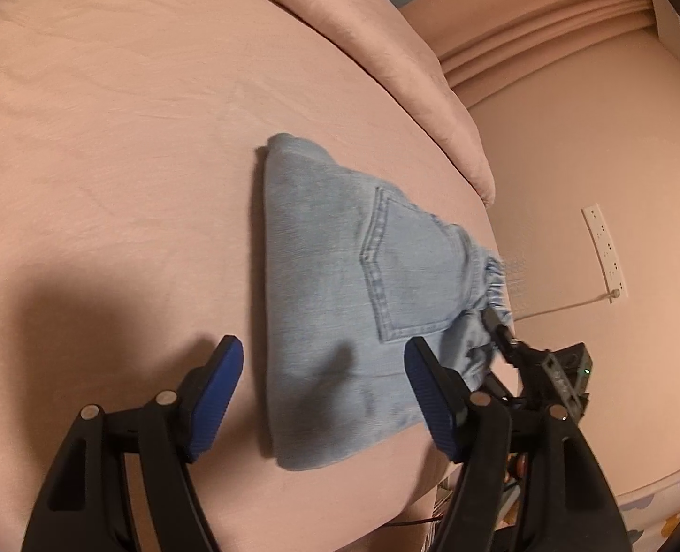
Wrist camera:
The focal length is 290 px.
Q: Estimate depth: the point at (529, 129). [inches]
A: About 41.9 inches
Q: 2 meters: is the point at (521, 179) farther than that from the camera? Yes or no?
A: No
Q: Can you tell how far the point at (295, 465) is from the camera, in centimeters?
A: About 13.5 centimeters
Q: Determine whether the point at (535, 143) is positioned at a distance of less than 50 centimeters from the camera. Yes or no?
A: No
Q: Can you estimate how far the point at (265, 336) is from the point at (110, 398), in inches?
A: About 3.4 inches
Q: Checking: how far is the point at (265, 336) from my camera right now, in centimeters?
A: About 14.9 centimeters
